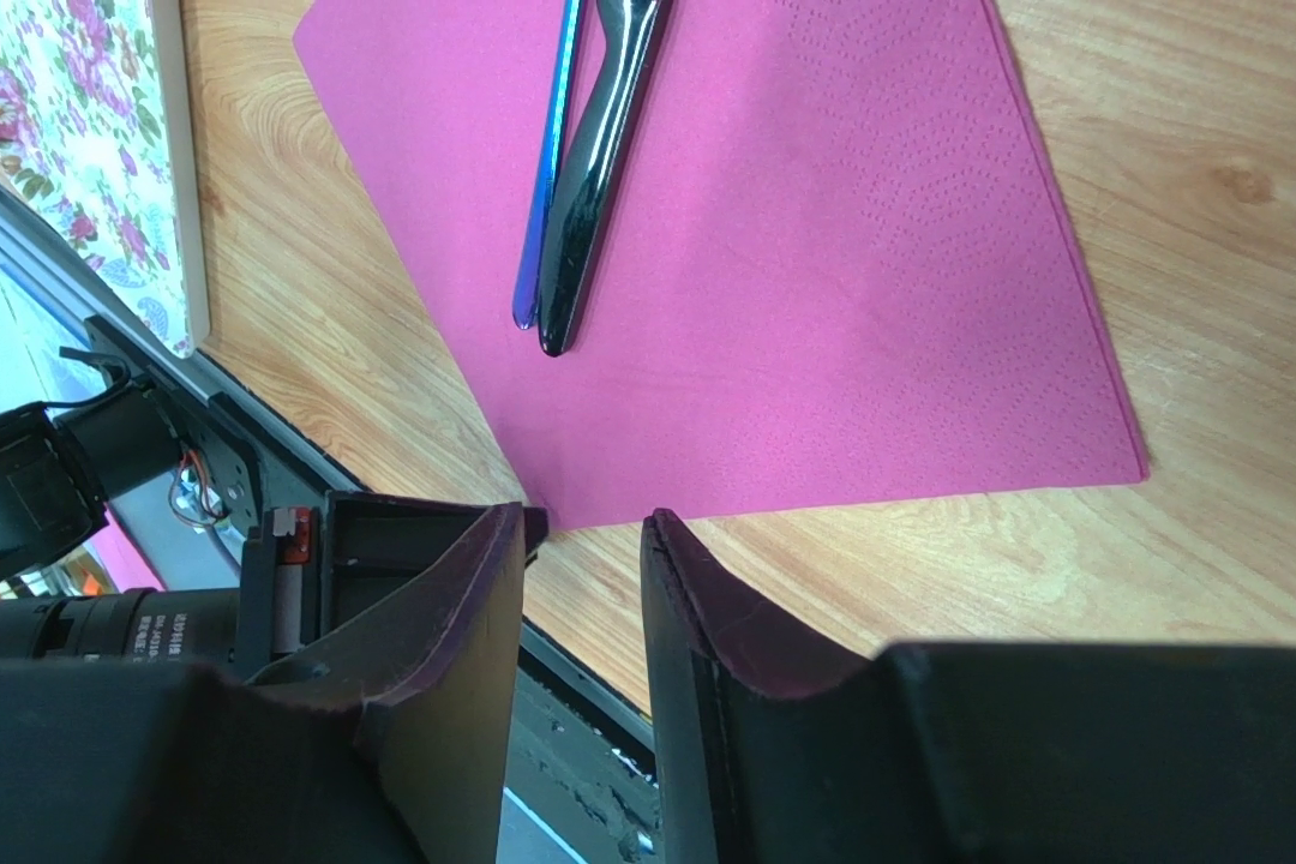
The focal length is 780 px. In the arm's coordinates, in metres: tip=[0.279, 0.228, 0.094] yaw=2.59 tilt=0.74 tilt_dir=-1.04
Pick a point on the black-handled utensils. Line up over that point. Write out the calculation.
Black-handled utensils: pixel (591, 162)
Where the gripper would land: (774, 365)
Offset right in the image ≈ -0.055 m
Offset up in the image ≈ 0.046 m
Image right, in the arm's axes = (cos(yaw), sin(yaw)) = (cos(2.59), sin(2.59)) = (-0.852, 0.524)
Image up, in the arm's axes = (-sin(yaw), cos(yaw)) = (-0.524, -0.852)
Move = offset right × image right + offset up × image up = -0.055 × (-0.852, 0.524) + 0.046 × (-0.524, -0.852) = (0.023, -0.068) m
Target = tip + move = (0.279, 0.228) + (0.023, -0.068) = (0.302, 0.160) m
Distance to move = √(0.023² + (-0.068)²) = 0.072 m
Already lined up (within 0.02 m)? 0.072 ≥ 0.02, so no
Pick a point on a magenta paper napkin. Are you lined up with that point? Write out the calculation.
Magenta paper napkin: pixel (797, 270)
Where the gripper would land: (774, 365)
Offset right in the image ≈ 0.003 m
Offset up in the image ≈ 0.027 m
Image right, in the arm's axes = (cos(yaw), sin(yaw)) = (cos(2.59), sin(2.59)) = (-0.852, 0.524)
Image up, in the arm's axes = (-sin(yaw), cos(yaw)) = (-0.524, -0.852)
Move = offset right × image right + offset up × image up = 0.003 × (-0.852, 0.524) + 0.027 × (-0.524, -0.852) = (-0.017, -0.021) m
Target = tip + move = (0.279, 0.228) + (-0.017, -0.021) = (0.262, 0.207) m
Distance to move = √((-0.017)² + (-0.021)²) = 0.027 m
Lined up (within 0.02 m)? 0.027 ≥ 0.02, so no
